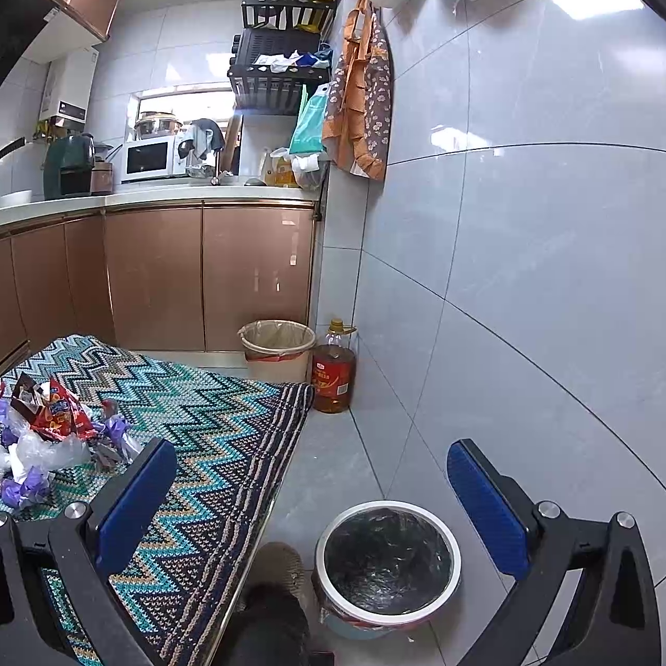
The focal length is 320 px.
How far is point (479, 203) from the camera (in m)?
0.45
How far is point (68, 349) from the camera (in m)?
0.52
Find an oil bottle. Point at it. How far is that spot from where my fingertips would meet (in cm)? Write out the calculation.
Where the fingertips would meet: pixel (315, 439), depth ≈ 12.9 cm
Oil bottle: pixel (333, 361), depth ≈ 114.2 cm
Forward = object depth - fingertip depth = 114.2 - 12.9 = 101.3 cm
Right of the fingertips ≈ 7.4 cm
Down from the fingertips ≈ 0.4 cm
Straight-line distance = √(forward² + right² + down²) = √(101.3² + 7.4² + 0.4²) = 101.6 cm
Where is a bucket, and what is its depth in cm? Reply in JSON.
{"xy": [385, 558], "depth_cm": 54.3}
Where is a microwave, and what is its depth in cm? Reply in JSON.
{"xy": [153, 158], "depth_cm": 140.0}
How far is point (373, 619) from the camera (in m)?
0.33
